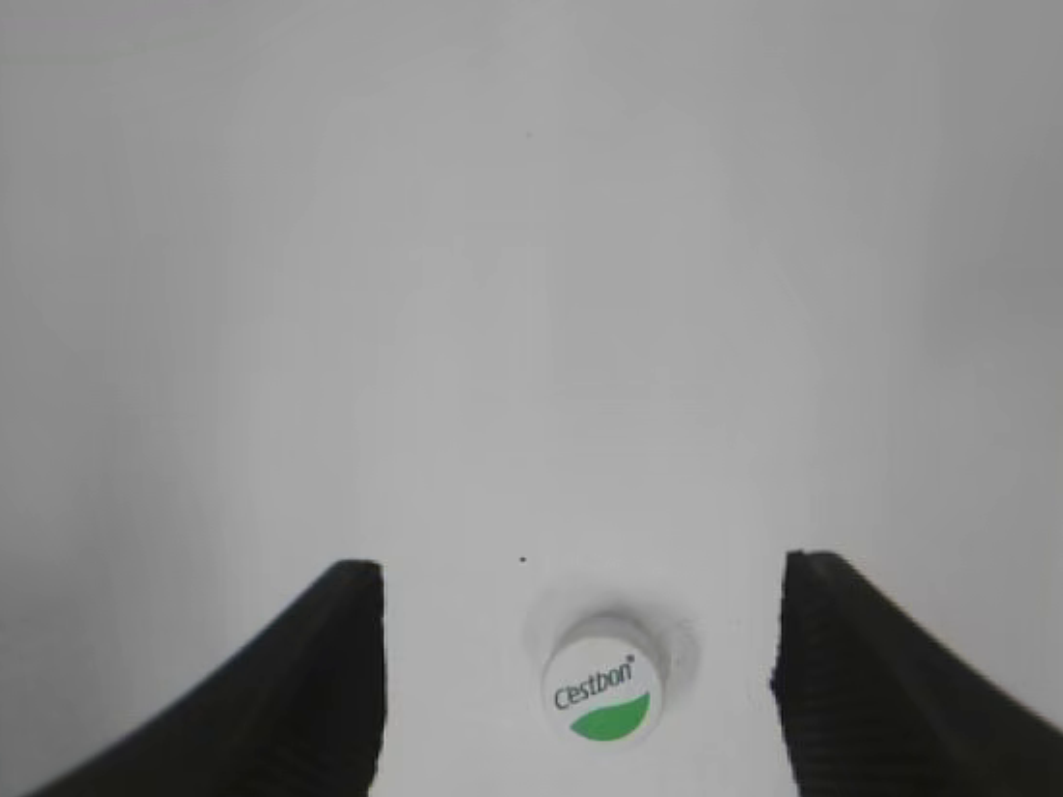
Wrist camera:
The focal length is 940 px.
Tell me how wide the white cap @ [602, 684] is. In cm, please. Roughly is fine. approx. 3 centimeters
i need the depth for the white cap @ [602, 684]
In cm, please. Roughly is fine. approx. 23 centimeters
